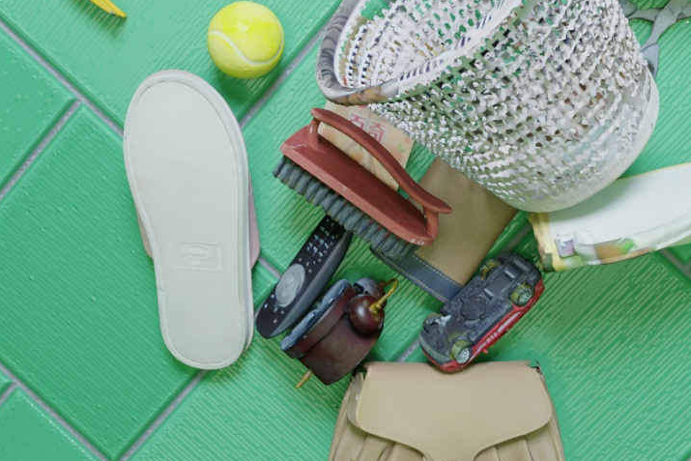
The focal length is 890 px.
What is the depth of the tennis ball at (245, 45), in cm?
75.3
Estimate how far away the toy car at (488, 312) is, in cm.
75.8
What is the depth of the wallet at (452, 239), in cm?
77.3
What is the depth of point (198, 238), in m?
0.75
